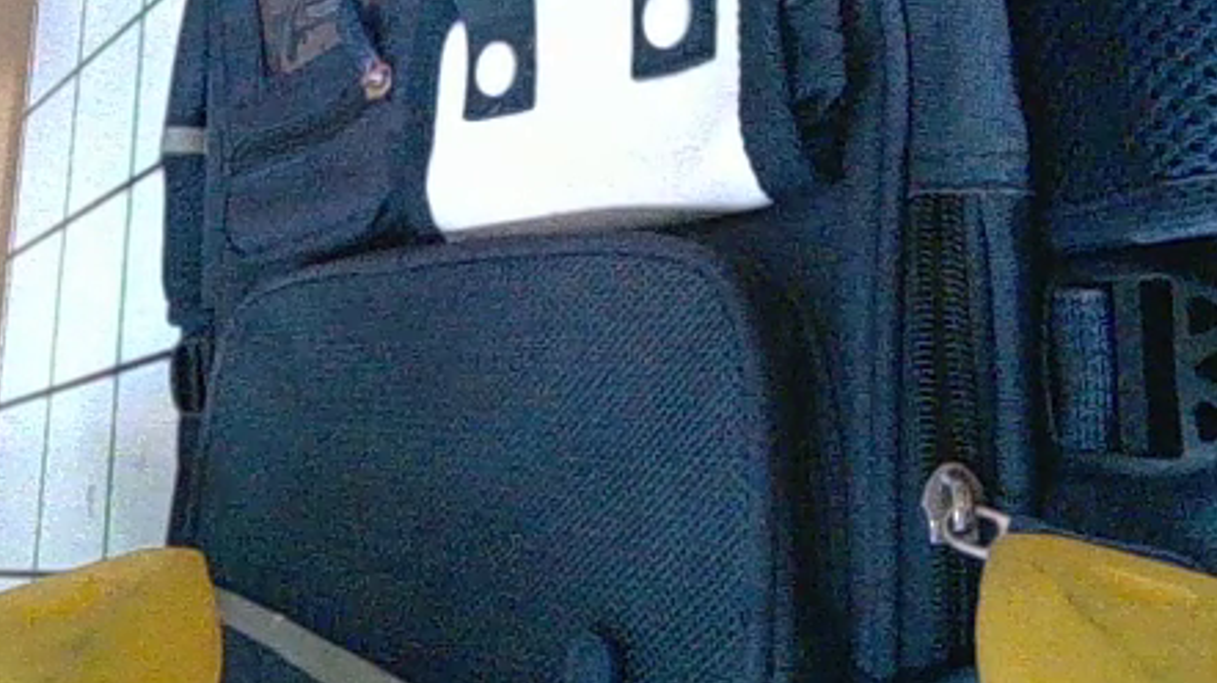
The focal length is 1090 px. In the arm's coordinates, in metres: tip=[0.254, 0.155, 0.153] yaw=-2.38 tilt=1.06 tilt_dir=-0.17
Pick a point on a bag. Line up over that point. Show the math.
Bag: pixel (637, 271)
Where the gripper would land: (1056, 575)
Error right in the image ≈ -0.076 m
Error up in the image ≈ 0.058 m
Image right, in the arm's axes = (cos(yaw), sin(yaw)) = (cos(-2.38), sin(-2.38)) = (-0.724, -0.690)
Image up, in the arm's axes = (-sin(yaw), cos(yaw)) = (0.690, -0.724)
Move = error right × image right + error up × image up = -0.076 × (-0.724, -0.690) + 0.058 × (0.690, -0.724) = (0.095, 0.010) m
Goal = tip + move = (0.254, 0.155) + (0.095, 0.010) = (0.349, 0.165) m
Length of the move = √(0.095² + 0.010²) = 0.096 m
Lined up to begin with (within 0.02 m)? 0.096 ≥ 0.02, so no
